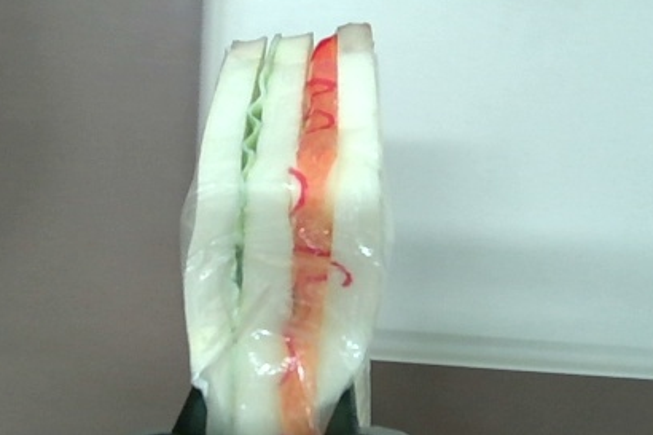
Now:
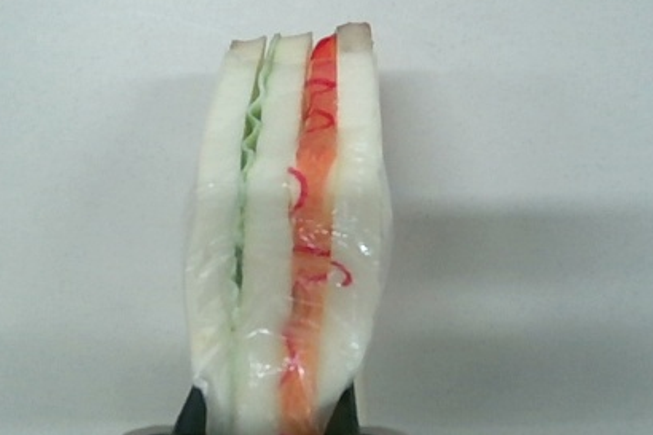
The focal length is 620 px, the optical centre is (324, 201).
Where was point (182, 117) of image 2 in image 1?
[400, 110]
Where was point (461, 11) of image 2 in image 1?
[582, 56]
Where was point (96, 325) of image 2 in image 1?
hidden
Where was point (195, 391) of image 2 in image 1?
on the gripper
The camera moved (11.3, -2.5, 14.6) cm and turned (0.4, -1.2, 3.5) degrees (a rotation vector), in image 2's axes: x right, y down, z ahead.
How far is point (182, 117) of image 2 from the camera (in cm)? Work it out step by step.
In image 1: (400, 110)
Lens distortion: small
Corrected for the turn = (400, 110) rotated by (-0.4, 1.2, -3.5) degrees = (408, 109)
Disparity in x = 408 - 182 = 226 px
Pixels from centre = 408 - 324 = 84 px
Depth = (focal length · move right - pixels from centre · move ahead) / disparity = (620 · 11.3 - 84 · 14.6) / 226 = (7006 - 1226.4) / 226 = 5779.6 / 226 = 25.6 cm
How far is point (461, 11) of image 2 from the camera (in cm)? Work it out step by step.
In image 1: (582, 56)
Lens distortion: small
Corrected for the turn = (582, 56) rotated by (-0.4, 1.2, -3.5) degrees = (588, 43)
Disparity in x = 588 - 461 = 127 px
Pixels from centre = 588 - 324 = 264 px
Depth = (focal length · move right - pixels from centre · move ahead) / disparity = (620 · 11.3 - 264 · 14.6) / 127 = (7006 - 3854.4) / 127 = 3151.6 / 127 = 24.8 cm
